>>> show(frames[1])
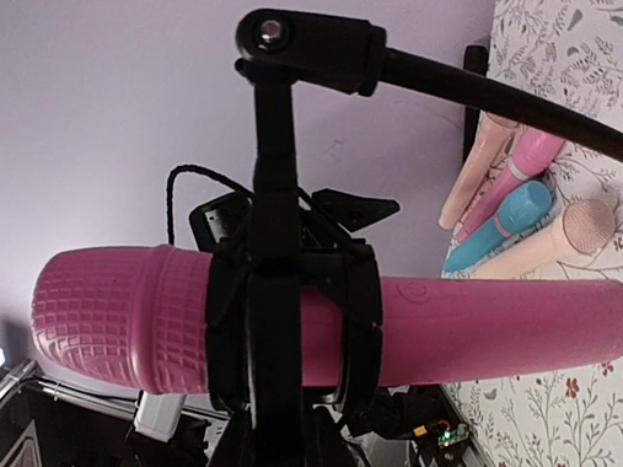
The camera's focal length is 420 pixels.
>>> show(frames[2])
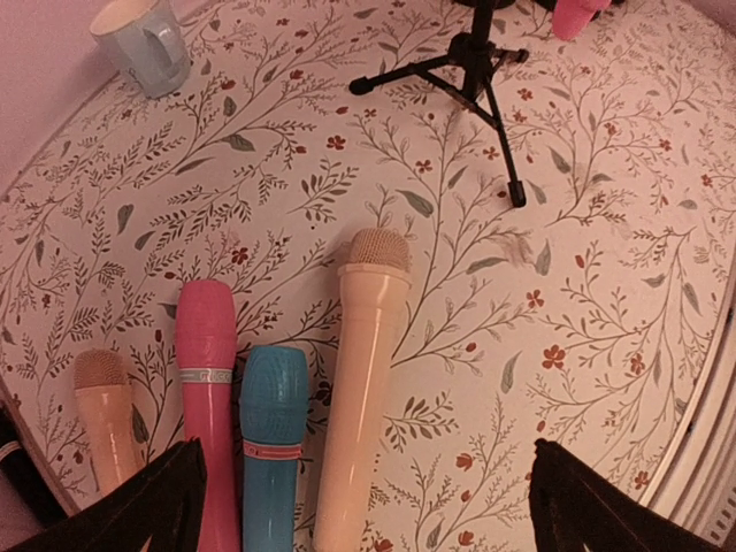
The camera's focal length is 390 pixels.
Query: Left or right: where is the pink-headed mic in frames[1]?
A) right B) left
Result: A)
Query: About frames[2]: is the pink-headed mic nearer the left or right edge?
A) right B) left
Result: B)
